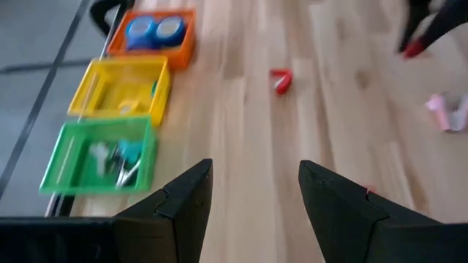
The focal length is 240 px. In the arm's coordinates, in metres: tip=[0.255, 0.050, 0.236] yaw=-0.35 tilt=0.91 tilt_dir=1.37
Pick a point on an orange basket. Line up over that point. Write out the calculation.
Orange basket: at (178, 54)
Spot straight below the gripper: (276, 240)
Offset right in the picture ≈ -0.143 m
Offset up in the picture ≈ 0.295 m
Picture right, in the arm's axes = (cos(yaw), sin(yaw)) = (cos(-0.35), sin(-0.35)) = (0.939, -0.343)
Picture up, in the arm's axes = (-sin(yaw), cos(yaw)) = (0.343, 0.939)
Move = offset right × picture right + offset up × picture up = -0.143 × (0.939, -0.343) + 0.295 × (0.343, 0.939) = (-0.033, 0.326) m
New position = tip + move = (0.255, 0.050) + (-0.033, 0.326) = (0.222, 0.376) m
Length of the move = √((-0.033)² + 0.326²) = 0.328 m
Lined up already (within 0.02 m)? 0.328 ≥ 0.02, so no
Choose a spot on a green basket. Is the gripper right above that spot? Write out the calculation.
Green basket: at (72, 178)
Spot straight below the gripper: (276, 240)
Offset right in the picture ≈ -0.312 m
Offset up in the picture ≈ 0.091 m
Picture right, in the arm's axes = (cos(yaw), sin(yaw)) = (cos(-0.35), sin(-0.35)) = (0.939, -0.343)
Picture up, in the arm's axes = (-sin(yaw), cos(yaw)) = (0.343, 0.939)
Move = offset right × picture right + offset up × picture up = -0.312 × (0.939, -0.343) + 0.091 × (0.343, 0.939) = (-0.262, 0.192) m
New position = tip + move = (0.255, 0.050) + (-0.262, 0.192) = (-0.007, 0.242) m
Length of the move = √((-0.262)² + 0.192²) = 0.325 m
Lined up (within 0.02 m)? 0.325 ≥ 0.02, so no
